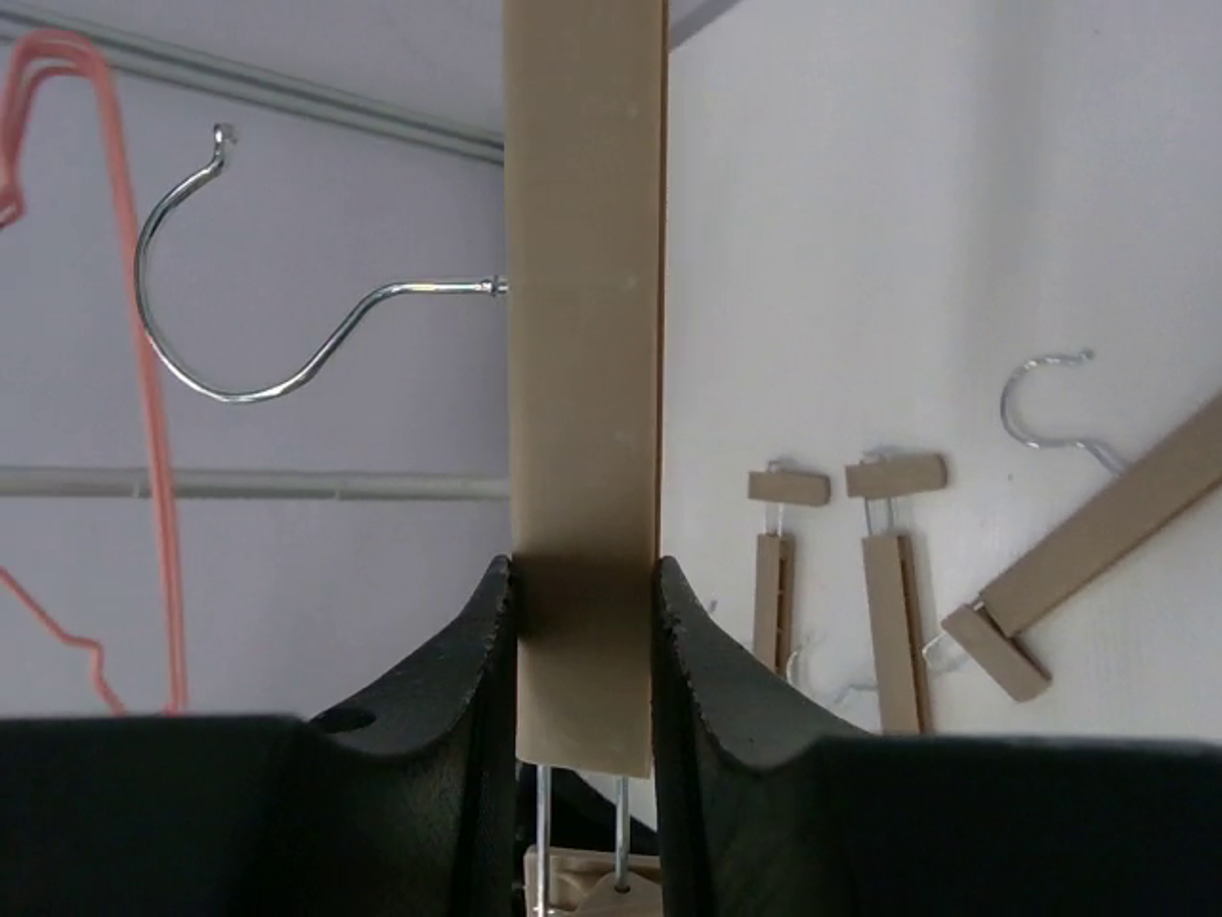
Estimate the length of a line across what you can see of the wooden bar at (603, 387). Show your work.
Actual size: about 2.6 cm
Opposite edges: (510, 387), (659, 387)
Apparent size = 659 - 510 = 149 px
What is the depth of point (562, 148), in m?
0.12
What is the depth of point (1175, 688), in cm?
33.6
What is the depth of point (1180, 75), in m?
0.34
